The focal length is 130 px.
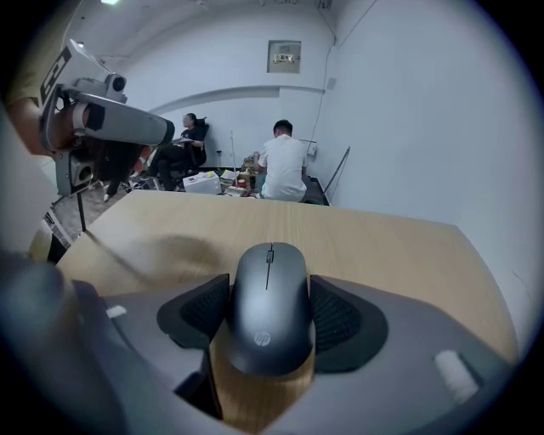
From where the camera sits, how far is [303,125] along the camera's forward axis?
5.637 feet

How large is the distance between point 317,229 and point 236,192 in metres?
1.636

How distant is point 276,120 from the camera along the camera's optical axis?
175.5 cm

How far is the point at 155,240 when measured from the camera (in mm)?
154

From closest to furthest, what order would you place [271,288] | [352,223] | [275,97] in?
1. [271,288]
2. [352,223]
3. [275,97]

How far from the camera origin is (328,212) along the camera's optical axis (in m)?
0.216

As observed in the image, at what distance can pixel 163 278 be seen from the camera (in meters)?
0.116

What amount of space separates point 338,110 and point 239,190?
5.105 feet

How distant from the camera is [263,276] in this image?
88 mm

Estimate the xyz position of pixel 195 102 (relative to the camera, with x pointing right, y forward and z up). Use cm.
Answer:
(-132.0, 165.3, 196.7)

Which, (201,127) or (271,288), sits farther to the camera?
(201,127)

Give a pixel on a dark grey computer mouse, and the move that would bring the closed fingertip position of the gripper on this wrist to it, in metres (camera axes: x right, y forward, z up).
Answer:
[268, 310], offset (0.006, -0.036, -0.009)

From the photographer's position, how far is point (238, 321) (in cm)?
6.8

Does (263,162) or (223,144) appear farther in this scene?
(223,144)

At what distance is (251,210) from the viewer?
0.712 ft

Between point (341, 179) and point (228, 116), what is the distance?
79.11 inches

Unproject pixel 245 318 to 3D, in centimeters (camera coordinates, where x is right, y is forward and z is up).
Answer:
(-1.6, 6.8, -6.7)

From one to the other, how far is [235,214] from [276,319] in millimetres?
165
